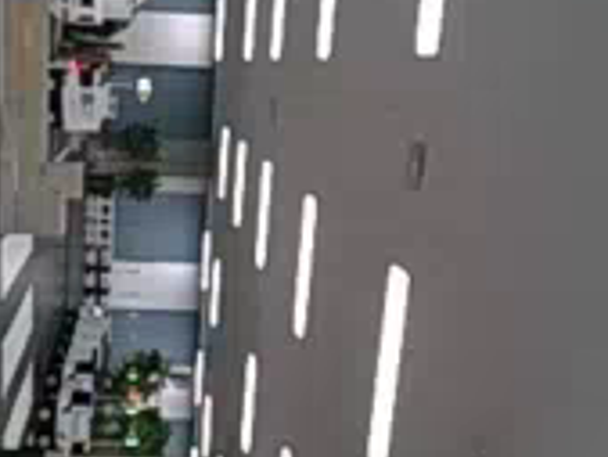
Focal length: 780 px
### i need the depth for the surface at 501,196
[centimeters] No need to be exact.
337 centimeters

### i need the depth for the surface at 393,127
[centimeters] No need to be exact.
475 centimeters

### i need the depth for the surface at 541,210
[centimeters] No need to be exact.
307 centimeters

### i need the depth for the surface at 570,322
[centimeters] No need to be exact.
283 centimeters

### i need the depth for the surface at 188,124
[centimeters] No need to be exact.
1393 centimeters

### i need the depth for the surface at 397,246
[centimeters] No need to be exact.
459 centimeters

